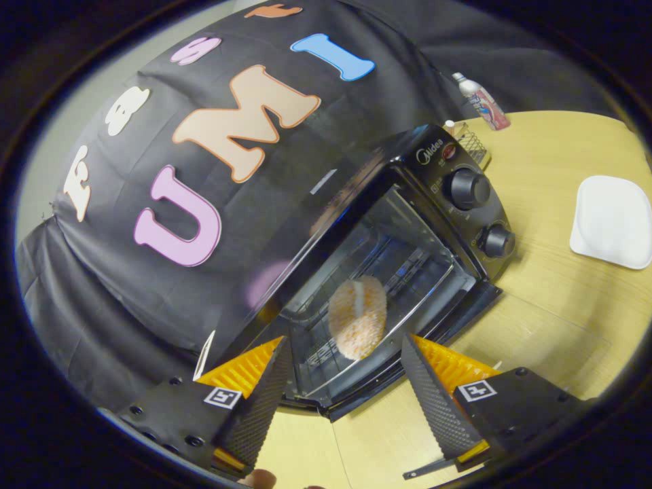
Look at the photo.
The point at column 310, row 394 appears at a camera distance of 201mm.
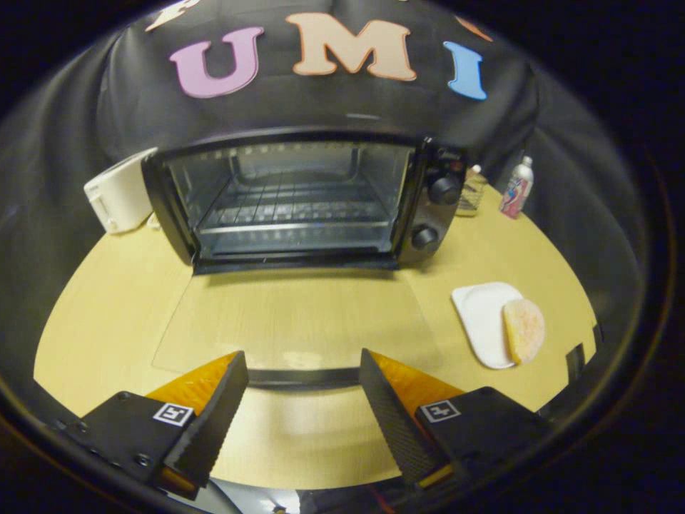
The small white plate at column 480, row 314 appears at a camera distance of 259mm.
